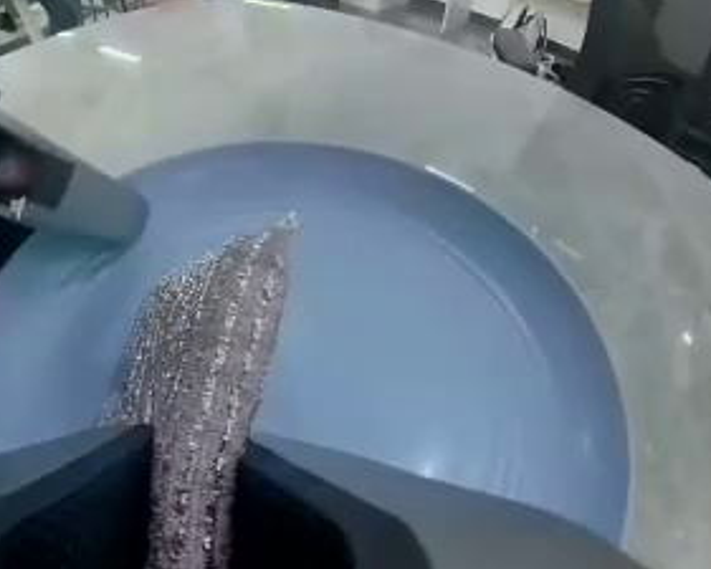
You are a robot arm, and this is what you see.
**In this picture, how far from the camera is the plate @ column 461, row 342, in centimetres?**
18.2

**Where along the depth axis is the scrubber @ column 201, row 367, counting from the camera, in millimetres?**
86

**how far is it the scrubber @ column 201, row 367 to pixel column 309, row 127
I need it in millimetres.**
239

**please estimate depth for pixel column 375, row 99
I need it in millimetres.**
325

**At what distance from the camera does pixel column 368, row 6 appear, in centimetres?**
291.1

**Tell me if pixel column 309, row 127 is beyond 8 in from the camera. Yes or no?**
yes

